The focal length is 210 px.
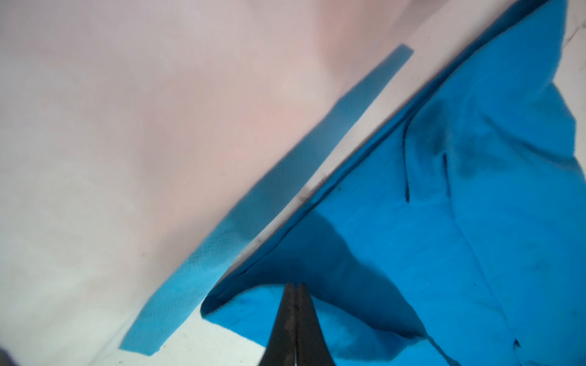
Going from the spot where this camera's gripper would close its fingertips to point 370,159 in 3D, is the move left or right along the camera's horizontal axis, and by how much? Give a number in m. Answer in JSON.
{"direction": "right", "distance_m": 0.045}

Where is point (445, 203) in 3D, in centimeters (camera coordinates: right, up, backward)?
(10.1, -1.5, -13.7)

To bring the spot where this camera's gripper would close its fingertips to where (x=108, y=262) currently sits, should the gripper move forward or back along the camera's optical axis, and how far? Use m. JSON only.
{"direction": "back", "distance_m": 0.034}

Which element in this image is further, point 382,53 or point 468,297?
point 468,297

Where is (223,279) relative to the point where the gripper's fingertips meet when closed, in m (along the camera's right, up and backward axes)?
(-0.047, -0.012, -0.044)

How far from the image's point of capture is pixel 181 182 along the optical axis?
58mm

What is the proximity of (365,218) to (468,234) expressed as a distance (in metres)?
0.085

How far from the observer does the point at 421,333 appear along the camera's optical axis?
0.186 meters

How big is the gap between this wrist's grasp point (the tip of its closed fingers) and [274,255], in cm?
4.6

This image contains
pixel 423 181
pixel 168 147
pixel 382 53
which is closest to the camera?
pixel 168 147

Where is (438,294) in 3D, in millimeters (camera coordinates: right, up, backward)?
(120, -90, -172)

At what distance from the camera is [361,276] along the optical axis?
0.151 meters

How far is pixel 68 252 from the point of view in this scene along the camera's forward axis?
56 millimetres

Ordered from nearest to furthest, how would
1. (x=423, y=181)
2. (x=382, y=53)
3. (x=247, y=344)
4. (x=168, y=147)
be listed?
(x=168, y=147) < (x=382, y=53) < (x=423, y=181) < (x=247, y=344)

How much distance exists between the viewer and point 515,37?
111 millimetres

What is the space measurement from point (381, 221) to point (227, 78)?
12.3 centimetres

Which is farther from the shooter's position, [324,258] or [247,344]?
[247,344]

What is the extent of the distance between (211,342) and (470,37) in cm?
25.4

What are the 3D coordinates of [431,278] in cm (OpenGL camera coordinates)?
(10.9, -7.4, -16.3)

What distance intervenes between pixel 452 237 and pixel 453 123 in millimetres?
81

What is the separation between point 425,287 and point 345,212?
10.2cm

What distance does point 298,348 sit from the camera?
60mm

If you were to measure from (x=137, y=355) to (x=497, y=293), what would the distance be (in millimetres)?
303

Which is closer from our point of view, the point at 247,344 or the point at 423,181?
the point at 423,181

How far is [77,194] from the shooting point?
0.169ft

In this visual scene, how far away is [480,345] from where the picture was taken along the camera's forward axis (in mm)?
215

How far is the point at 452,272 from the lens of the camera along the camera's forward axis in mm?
166
